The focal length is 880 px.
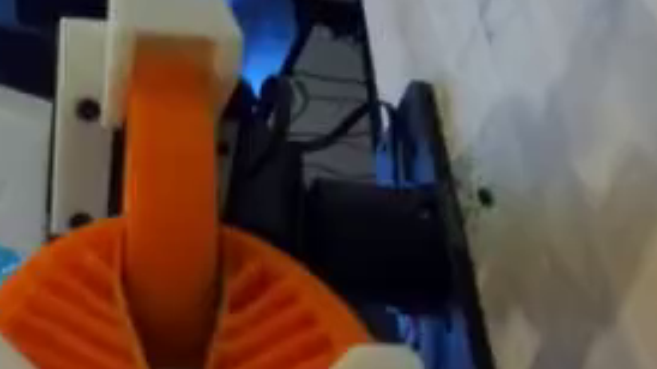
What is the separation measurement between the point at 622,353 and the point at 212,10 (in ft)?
0.59

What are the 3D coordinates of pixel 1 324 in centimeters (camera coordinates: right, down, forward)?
(-4.9, 2.1, 12.6)

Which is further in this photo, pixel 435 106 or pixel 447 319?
pixel 435 106

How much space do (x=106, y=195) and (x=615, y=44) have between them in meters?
0.20

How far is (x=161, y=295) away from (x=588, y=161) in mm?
246

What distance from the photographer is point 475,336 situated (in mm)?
409

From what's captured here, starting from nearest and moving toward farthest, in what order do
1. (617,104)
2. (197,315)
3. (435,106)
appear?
(197,315) → (617,104) → (435,106)

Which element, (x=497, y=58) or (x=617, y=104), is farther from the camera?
(x=497, y=58)

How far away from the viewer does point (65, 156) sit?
0.899 ft

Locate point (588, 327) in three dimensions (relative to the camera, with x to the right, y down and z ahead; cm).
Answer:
(9.2, 5.2, 33.7)

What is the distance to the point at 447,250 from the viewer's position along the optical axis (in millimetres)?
441

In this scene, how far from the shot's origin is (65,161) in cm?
27.4

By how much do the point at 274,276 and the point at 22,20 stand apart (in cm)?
211.5

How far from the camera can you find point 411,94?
514 mm

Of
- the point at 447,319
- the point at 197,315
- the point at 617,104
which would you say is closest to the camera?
the point at 197,315

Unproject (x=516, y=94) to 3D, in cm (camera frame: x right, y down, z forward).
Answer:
(8.1, -4.0, 41.5)

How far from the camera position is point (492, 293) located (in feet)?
1.35

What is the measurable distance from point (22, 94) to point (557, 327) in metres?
0.22

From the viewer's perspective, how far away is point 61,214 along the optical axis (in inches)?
10.98

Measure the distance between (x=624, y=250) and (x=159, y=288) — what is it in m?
0.22

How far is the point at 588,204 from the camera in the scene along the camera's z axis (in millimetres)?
349

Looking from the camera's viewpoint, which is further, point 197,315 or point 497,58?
point 497,58

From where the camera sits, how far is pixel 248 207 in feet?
1.31
